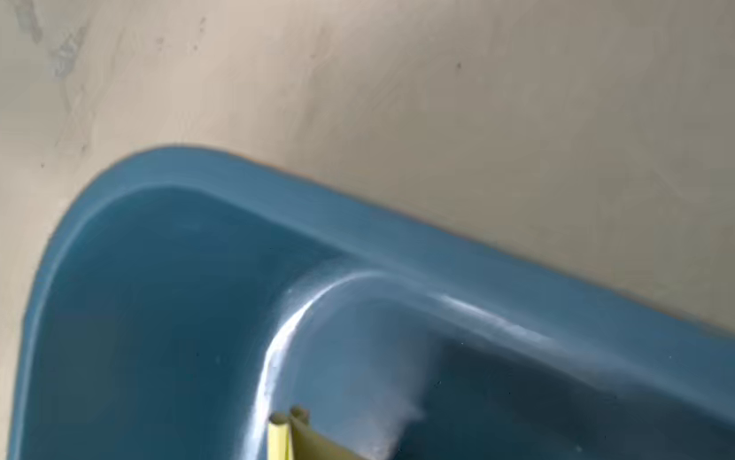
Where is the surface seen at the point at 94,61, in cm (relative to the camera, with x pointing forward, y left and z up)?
(21.4, 10.0, 5.6)

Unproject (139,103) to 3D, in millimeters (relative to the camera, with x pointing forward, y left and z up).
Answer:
(199, 77, 39)

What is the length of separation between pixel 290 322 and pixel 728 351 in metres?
0.113

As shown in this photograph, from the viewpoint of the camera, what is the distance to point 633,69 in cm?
11.8

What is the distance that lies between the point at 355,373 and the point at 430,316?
2.4cm

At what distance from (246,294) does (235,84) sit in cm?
6.1

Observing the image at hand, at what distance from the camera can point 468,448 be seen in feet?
0.418

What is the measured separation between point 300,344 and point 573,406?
0.065 meters

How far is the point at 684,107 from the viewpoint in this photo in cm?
11.4

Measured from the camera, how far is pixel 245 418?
157 millimetres

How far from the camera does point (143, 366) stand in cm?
13.1

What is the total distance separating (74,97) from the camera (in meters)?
0.221

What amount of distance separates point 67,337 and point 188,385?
1.42 inches

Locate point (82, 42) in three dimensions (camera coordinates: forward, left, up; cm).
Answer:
(21.8, 10.6, 6.3)

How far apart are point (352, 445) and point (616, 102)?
0.087 metres

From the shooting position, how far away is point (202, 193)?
0.083m

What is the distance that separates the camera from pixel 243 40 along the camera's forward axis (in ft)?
0.563

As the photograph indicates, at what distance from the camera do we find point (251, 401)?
15.6 centimetres
